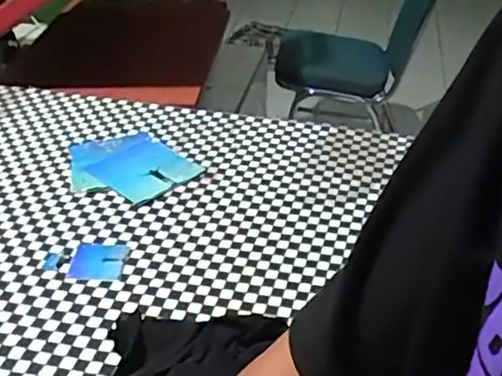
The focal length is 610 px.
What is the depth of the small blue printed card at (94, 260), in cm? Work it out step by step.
Edge pixels: (70, 261), (124, 263)
True size ≈ 6.2 cm
Size in pixels = √((124 - 70)² + (263 - 261)²) = 54 px
Depth = focal length · true size / size in pixels = 610 · 6.2 / 54 = 70.0 cm
